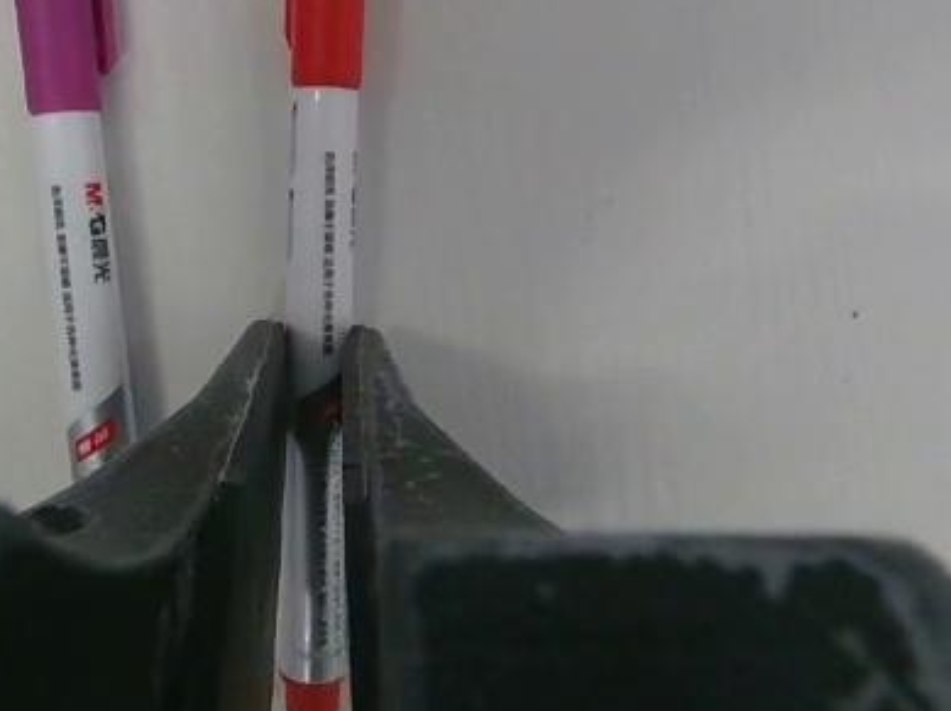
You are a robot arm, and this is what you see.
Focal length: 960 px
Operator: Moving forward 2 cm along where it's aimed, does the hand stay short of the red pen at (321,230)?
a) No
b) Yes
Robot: a) No
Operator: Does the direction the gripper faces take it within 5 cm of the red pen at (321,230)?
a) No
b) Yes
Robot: b) Yes
